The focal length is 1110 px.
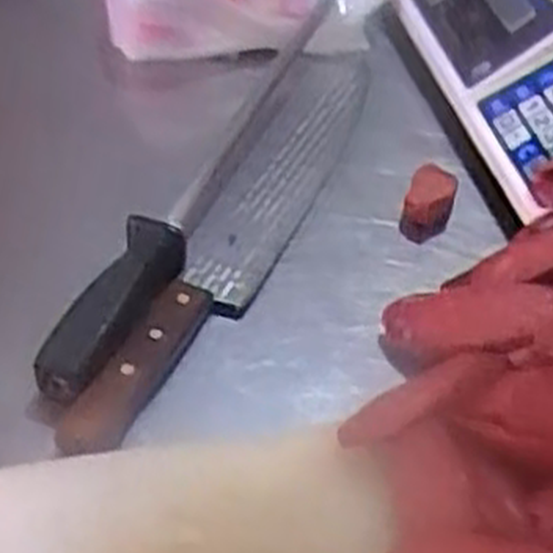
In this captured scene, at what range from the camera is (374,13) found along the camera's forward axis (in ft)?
2.63

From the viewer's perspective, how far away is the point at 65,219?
2.453 feet

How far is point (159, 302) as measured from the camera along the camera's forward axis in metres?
0.60

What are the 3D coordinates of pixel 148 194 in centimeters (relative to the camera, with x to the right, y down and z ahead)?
(-8.2, -5.3, 72.9)

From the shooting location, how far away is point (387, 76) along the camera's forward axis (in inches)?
30.96

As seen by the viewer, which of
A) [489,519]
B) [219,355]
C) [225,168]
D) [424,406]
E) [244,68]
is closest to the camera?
[489,519]

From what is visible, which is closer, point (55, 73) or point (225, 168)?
point (225, 168)

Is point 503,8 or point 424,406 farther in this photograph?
point 503,8

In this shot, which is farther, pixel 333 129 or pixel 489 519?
pixel 333 129

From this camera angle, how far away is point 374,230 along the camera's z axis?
683 millimetres

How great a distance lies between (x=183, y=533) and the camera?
48.4 centimetres

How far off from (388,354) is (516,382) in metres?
0.10

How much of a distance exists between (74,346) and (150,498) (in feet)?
0.30

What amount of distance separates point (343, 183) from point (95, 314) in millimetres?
214

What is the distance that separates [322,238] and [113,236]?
5.42 inches

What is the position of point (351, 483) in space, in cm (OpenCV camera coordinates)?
(3.4, 9.4, 50.3)

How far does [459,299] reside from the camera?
1.938 feet

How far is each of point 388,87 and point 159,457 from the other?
362mm

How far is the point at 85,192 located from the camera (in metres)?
0.75

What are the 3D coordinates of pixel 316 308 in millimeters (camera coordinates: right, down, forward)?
(23, 18, 629)

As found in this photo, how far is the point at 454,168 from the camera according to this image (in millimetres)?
715

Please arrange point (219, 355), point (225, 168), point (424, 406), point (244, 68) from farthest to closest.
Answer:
point (244, 68), point (225, 168), point (219, 355), point (424, 406)

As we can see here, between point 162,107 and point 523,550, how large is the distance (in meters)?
0.43
